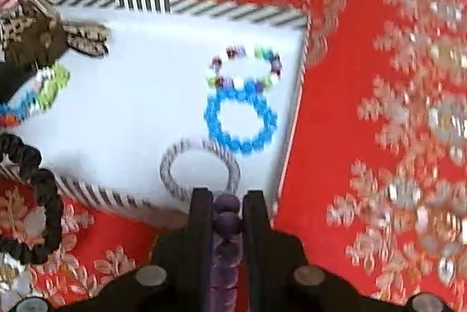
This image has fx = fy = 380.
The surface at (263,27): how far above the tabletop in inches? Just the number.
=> 0.6
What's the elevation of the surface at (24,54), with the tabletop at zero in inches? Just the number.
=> 1.5
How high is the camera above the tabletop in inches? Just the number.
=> 9.2
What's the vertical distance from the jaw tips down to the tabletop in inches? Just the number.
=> 4.6
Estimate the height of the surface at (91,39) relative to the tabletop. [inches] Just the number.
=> 0.6
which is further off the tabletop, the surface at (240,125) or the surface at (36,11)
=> surface at (36,11)
